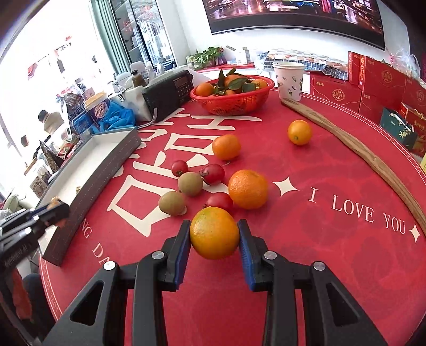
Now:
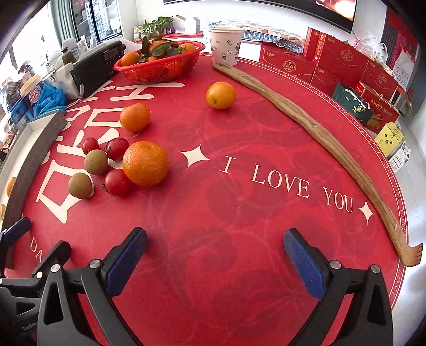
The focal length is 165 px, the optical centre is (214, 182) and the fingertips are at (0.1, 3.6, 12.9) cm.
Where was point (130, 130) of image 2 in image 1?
[221, 158]
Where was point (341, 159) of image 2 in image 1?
[396, 187]
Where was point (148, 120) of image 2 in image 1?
[239, 150]
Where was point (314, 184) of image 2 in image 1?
[376, 210]
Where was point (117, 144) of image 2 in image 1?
[214, 170]
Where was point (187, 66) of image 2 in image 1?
[261, 101]
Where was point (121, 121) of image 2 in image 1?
[214, 149]
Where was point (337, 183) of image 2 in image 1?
[393, 209]
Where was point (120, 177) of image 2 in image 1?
[224, 200]
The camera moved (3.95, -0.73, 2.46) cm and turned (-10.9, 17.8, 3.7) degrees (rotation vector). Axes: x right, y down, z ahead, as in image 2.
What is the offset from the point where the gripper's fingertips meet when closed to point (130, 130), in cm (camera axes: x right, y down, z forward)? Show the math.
Same point in image 1: (221, 158)
Lens distortion: too large to triangulate
Estimated depth ≈ 15.6 cm
Right of the camera ≈ -9.2 cm
Down from the camera ≈ -5.7 cm
Offset = (right, down, depth) − fingertips = (-9.2, -5.7, 15.6) − (0.1, 3.6, 12.9) = (-9.3, -9.3, 2.7) cm
If I closed now, would that point be between the fingertips? no
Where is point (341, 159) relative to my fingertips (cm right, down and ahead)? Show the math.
Same point in image 1: (396, 187)
Lens distortion: too large to triangulate
Estimated depth ≈ 14.3 cm
Right of the camera ≈ 14.3 cm
Down from the camera ≈ -2.6 cm
Offset = (right, down, depth) − fingertips = (14.3, -2.6, 14.3) − (0.1, 3.6, 12.9) = (14.2, -6.2, 1.4) cm
If I closed now, would that point be between the fingertips? no
